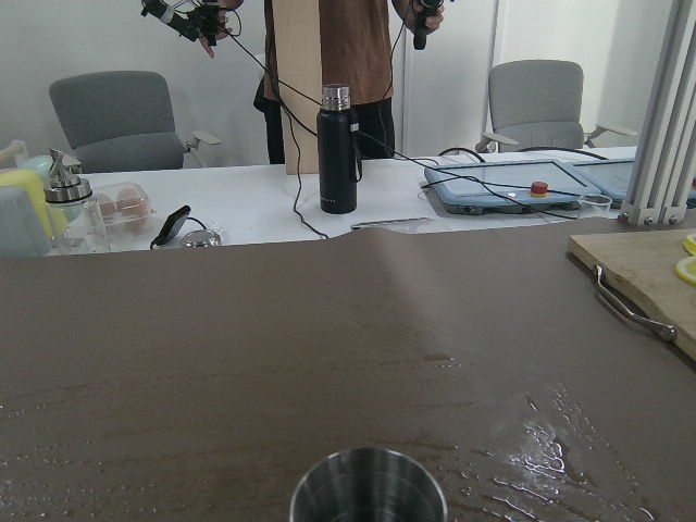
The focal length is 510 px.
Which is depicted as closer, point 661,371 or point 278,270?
point 661,371

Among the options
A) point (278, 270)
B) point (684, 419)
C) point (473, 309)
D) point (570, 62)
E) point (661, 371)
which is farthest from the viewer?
point (570, 62)

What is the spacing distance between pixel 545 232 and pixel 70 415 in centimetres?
52.2

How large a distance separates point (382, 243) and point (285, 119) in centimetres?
64.2

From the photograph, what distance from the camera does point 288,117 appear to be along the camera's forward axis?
1.11 metres

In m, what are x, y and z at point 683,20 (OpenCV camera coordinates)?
(0.341, -0.248, 0.511)

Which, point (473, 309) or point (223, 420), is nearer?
point (223, 420)

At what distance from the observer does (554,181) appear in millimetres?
1000

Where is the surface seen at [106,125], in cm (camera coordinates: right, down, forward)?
(-95.2, -54.3, 198.2)

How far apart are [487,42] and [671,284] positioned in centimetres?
218.5

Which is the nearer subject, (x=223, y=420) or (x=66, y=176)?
(x=223, y=420)

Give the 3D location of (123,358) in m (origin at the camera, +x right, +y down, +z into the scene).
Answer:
(-0.181, 0.076, 0.406)

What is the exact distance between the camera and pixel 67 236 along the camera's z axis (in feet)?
2.03

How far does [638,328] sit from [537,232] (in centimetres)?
20.4

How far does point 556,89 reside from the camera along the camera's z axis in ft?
6.95

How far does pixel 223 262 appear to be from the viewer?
0.55m

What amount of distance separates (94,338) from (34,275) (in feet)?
0.53

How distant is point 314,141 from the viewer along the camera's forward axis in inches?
44.91

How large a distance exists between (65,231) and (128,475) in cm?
41.2

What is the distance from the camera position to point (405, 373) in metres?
0.38

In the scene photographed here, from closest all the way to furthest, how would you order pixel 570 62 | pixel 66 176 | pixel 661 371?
pixel 661 371
pixel 66 176
pixel 570 62

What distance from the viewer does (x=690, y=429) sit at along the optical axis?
0.33 m

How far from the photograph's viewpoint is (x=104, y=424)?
1.121 ft
